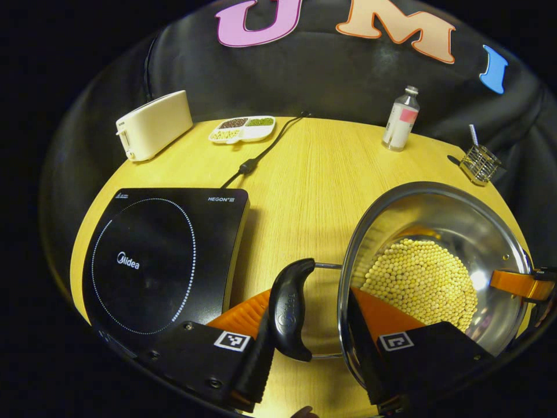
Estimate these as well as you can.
Quick one: the divided dish at x=242, y=129 or the bottle at x=401, y=119, which is farther out from the camera?
Answer: the divided dish
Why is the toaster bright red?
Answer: The toaster isn't red; it's a creamy white.
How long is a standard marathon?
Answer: A standard marathon is about 42.2 kilometres long.
Can you tell how far the point at x=304, y=174 is from the camera?
Answer: about 12.2 in
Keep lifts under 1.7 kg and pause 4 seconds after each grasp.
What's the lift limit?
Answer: Under 1.7 kg
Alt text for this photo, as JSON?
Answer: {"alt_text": "A gripper at a wooden table with a metal pot of yellow beans, a black cooktop, a toaster and a bottle"}
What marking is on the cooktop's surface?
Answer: A large dotted circle and white lettering
